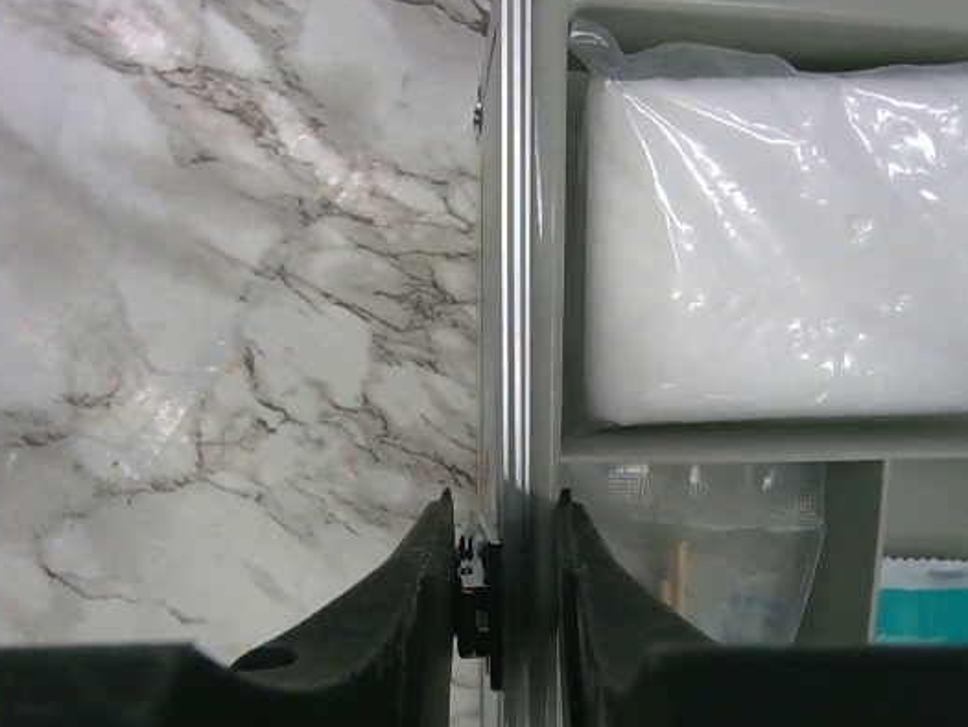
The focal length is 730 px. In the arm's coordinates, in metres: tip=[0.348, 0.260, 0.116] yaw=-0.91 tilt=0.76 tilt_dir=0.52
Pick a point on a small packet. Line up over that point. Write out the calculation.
Small packet: pixel (933, 600)
Where the gripper would land: (510, 520)
Error right in the picture ≈ 0.149 m
Error up in the picture ≈ -0.054 m
Picture right, in the arm's axes = (cos(yaw), sin(yaw)) = (cos(-0.91), sin(-0.91)) = (0.614, -0.790)
Picture up, in the arm's axes = (-sin(yaw), cos(yaw)) = (0.790, 0.614)
Move = error right × picture right + error up × picture up = 0.149 × (0.614, -0.790) + (-0.054) × (0.790, 0.614) = (0.049, -0.151) m
Target = tip + move = (0.348, 0.260) + (0.049, -0.151) = (0.397, 0.109) m
Length of the move = √(0.049² + (-0.151)²) = 0.159 m
Lined up before the move (within 0.02 m)? 0.159 ≥ 0.02, so no
